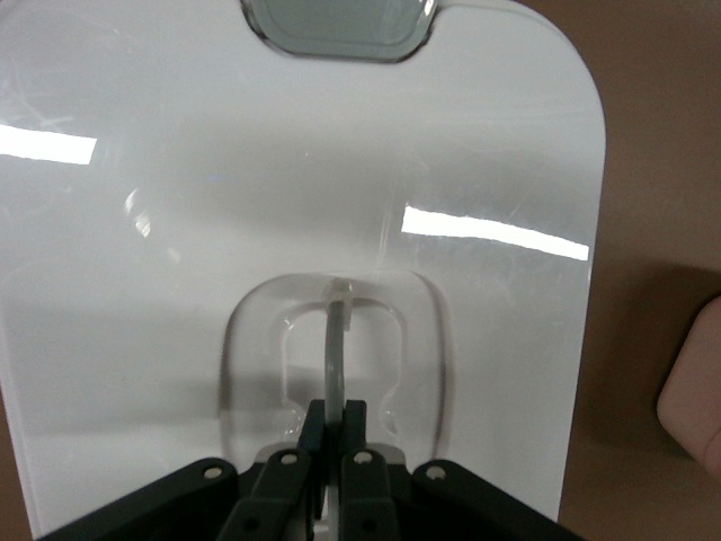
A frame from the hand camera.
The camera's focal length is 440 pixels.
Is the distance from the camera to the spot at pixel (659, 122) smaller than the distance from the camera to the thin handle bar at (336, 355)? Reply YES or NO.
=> NO
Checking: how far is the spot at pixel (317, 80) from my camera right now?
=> 14.3 centimeters
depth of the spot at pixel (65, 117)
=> 12.7 centimeters
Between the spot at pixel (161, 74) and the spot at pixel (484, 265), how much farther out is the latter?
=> 4.1 centimeters
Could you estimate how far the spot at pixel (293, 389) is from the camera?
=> 16.3 centimeters
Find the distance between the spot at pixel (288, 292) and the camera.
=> 15.5 centimeters
